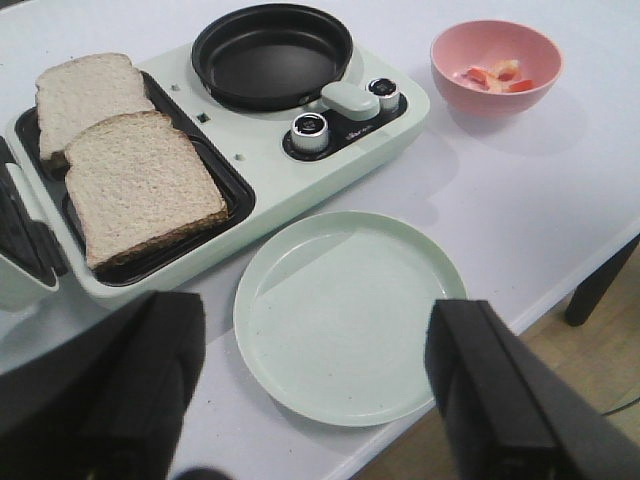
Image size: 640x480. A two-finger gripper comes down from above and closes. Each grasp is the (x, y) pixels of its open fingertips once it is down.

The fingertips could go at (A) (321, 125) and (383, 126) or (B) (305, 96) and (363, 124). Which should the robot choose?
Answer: A

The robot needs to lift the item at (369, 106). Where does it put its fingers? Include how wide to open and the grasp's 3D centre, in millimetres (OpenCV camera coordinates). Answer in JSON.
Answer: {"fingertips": [[304, 105], [397, 124]], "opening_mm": 89, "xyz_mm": [26, -94, 445]}

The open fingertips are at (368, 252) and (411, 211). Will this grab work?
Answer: Yes

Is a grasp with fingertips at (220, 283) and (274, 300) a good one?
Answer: Yes

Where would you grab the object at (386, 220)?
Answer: [[224, 301], [263, 303]]

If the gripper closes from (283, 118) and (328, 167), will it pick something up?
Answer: Yes

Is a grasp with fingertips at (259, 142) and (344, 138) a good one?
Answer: No

